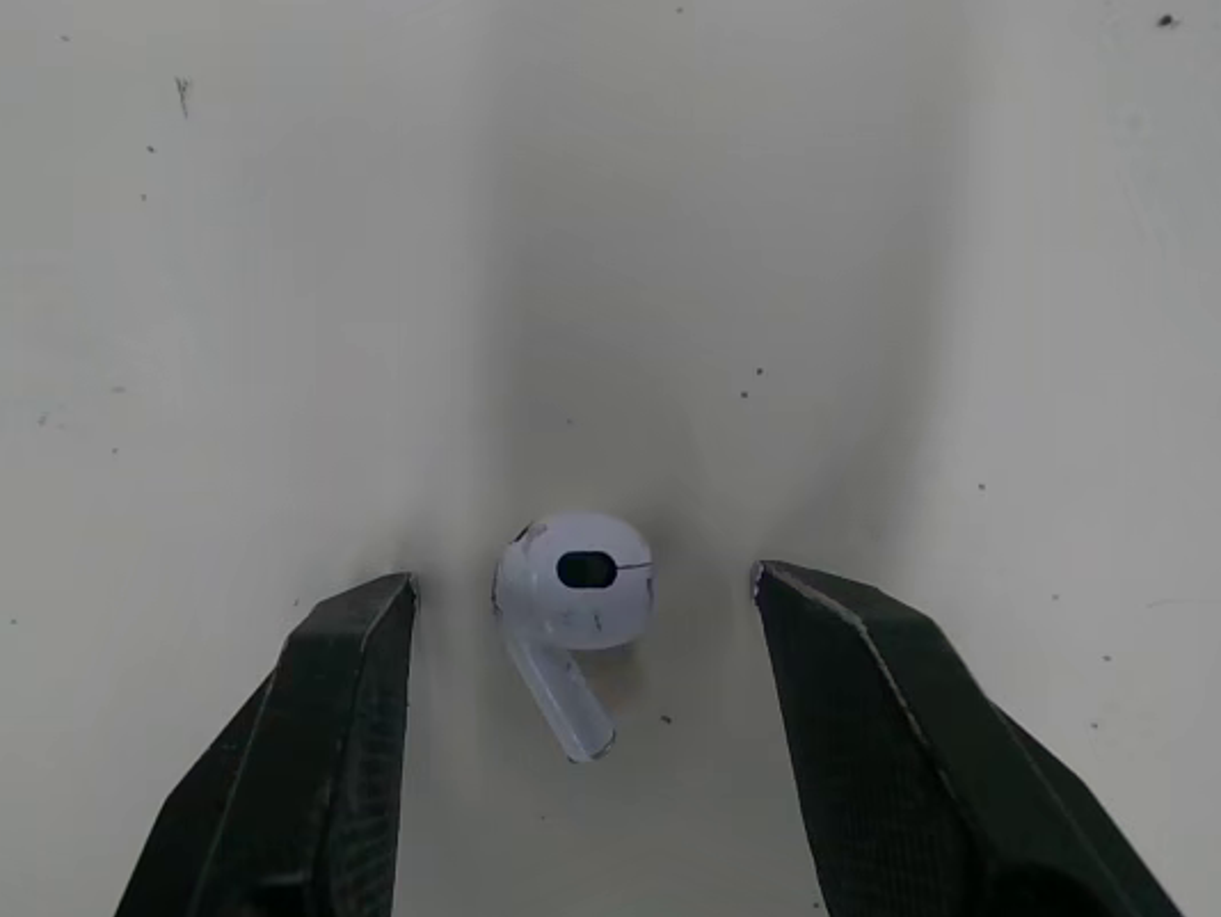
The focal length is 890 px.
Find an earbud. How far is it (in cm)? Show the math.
Pixel: (570, 584)
Edge pixels: (539, 705), (596, 514)
Span in pixels = sqrt((596 - 539)^2 + (705 - 514)^2) = 199 px
Real span: about 2.3 cm
Depth = focal length * real span / span in pixels = 890 * 2.3 / 199 = 10.3 cm
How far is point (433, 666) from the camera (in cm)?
10.6
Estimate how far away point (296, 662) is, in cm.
7.7
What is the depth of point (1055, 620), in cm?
10.7
